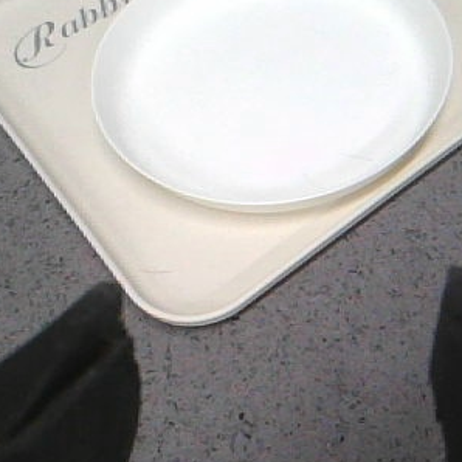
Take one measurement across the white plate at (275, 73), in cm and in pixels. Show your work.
Physical span: about 18.0 cm
Edges: (93, 76), (450, 76)
Span in pixels = 450 - 93 = 357 px
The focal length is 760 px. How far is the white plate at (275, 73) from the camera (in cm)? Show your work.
Depth = focal length * physical span / span in pixels = 760 * 18.0 / 357 = 38.3 cm
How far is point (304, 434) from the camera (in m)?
0.292
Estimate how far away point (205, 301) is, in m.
0.326
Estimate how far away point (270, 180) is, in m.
0.358
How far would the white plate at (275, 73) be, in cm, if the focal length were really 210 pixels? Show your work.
Depth = focal length * physical span / span in pixels = 210 * 18.0 / 357 = 10.6 cm
